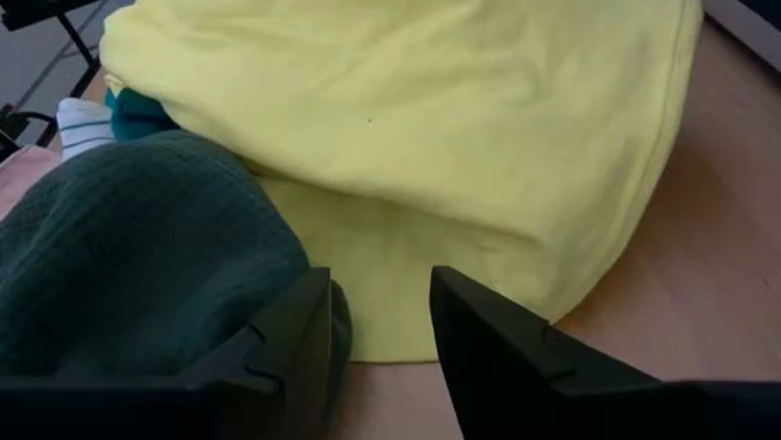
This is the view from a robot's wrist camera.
How far laterally do the gripper fingers have to travel to be aligned with the yellow garment at (440, 91)? Measure in millimeters. Return JSON. Count right as positive.
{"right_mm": 35}
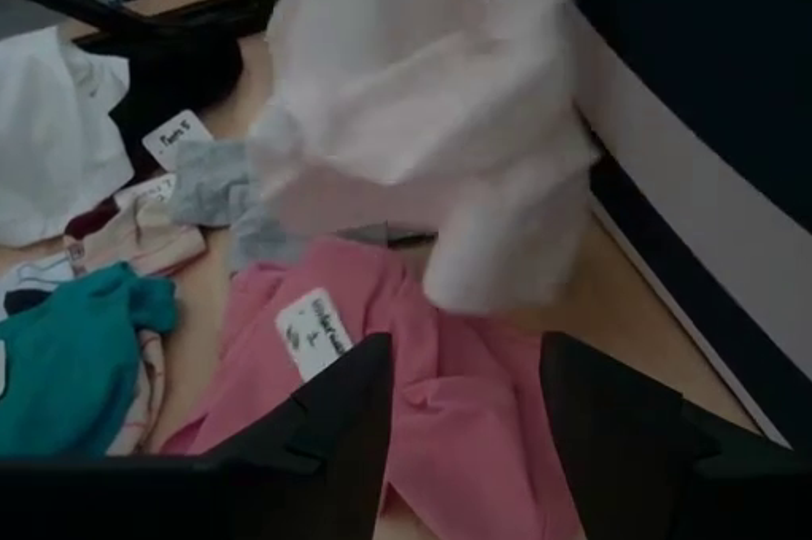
How far laterally do the gripper fingers have to travel to be aligned with the cloth at (23, 158)? Measure in millimeters. Return JSON. Use signs: + is right.
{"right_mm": -309}
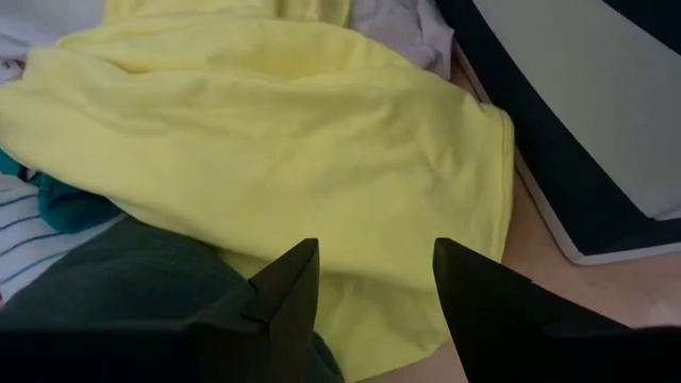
How far laterally do the gripper fingers have to travel to be aligned with the white garment at (402, 22)? Measure in millimeters. Return JSON. Count right as positive.
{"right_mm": 42}
